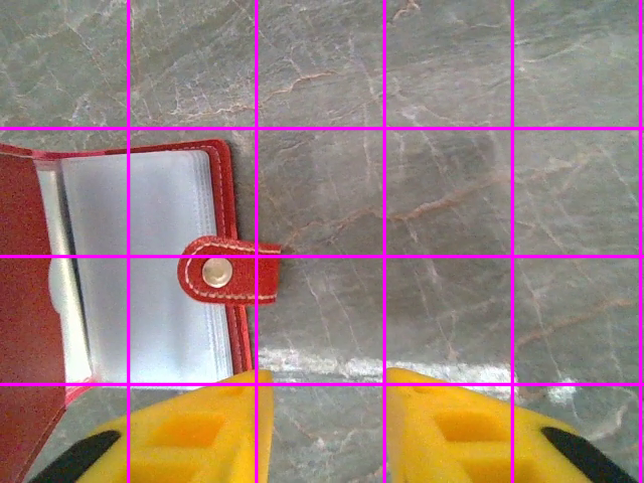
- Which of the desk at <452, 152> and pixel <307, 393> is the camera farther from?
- Pixel <307, 393>.
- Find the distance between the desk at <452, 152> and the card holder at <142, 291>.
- Approx. 13.4 cm.
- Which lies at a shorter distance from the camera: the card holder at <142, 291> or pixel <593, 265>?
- Pixel <593, 265>.
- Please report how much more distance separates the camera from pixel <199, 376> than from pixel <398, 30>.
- Approx. 3.7 cm.
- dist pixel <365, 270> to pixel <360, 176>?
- Approx. 3.4 cm.
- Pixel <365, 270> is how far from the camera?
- Approx. 14.4 cm.
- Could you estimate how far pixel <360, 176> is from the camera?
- Approx. 13.9 cm.
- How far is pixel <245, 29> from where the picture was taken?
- Approx. 14.2 cm.
